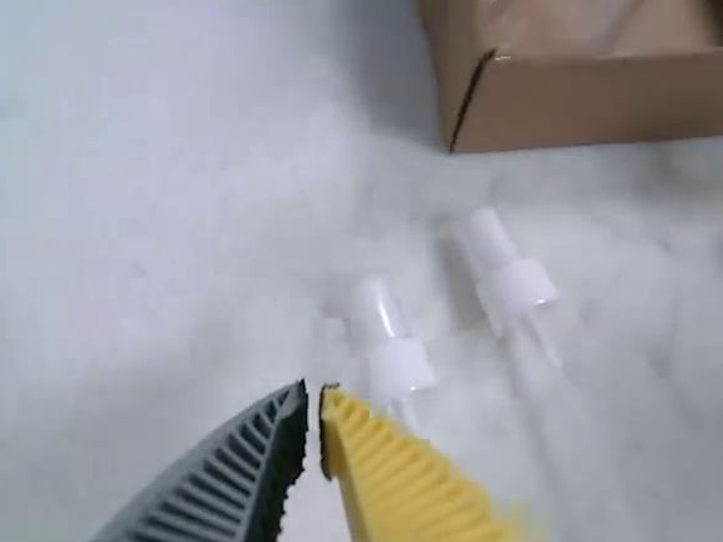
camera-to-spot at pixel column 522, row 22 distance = 242 millimeters
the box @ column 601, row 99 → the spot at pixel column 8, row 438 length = 229 millimeters
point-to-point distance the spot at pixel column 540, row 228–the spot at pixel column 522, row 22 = 95 millimeters
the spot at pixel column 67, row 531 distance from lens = 165 millimeters
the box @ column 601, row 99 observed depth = 208 millimeters
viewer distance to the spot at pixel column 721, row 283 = 204 millimeters
